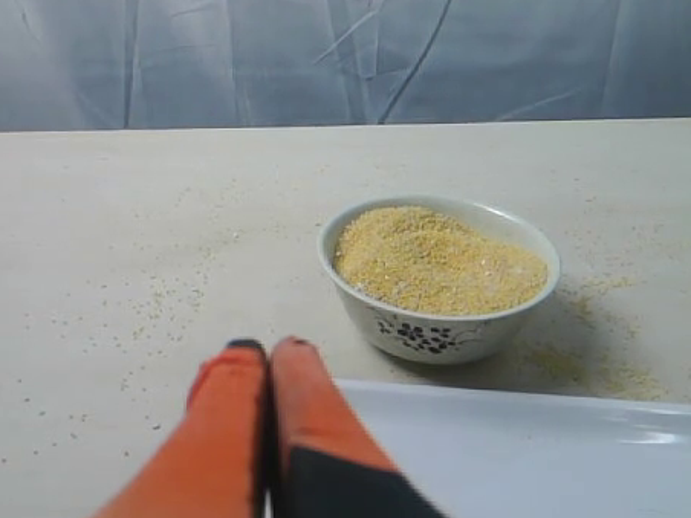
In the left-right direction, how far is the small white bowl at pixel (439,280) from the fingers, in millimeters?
99 millimeters to the right
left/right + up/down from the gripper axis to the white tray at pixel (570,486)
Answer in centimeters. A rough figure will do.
14 centimeters to the right; 17 centimeters down
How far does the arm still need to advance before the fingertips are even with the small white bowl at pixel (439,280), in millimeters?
284 millimeters
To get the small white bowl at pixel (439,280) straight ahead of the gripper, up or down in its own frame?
down
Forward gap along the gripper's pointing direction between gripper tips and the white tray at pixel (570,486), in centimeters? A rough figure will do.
18 centimeters
